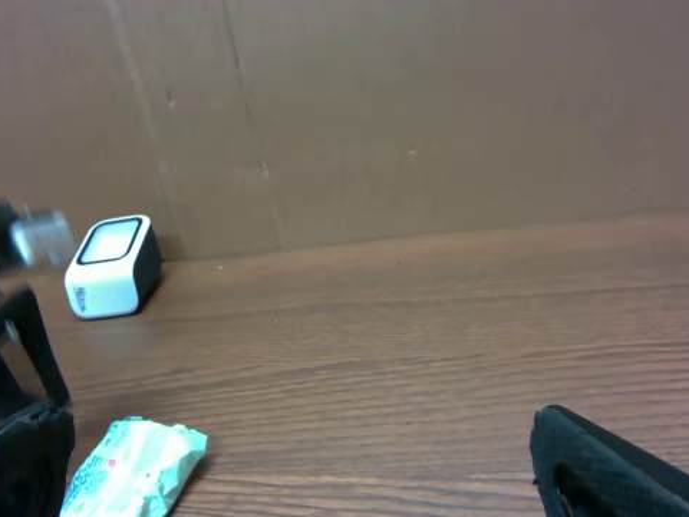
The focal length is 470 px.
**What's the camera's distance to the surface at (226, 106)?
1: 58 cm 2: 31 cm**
1

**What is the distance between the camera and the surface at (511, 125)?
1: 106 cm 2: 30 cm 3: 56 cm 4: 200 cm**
3

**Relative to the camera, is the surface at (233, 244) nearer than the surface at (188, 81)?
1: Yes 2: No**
2

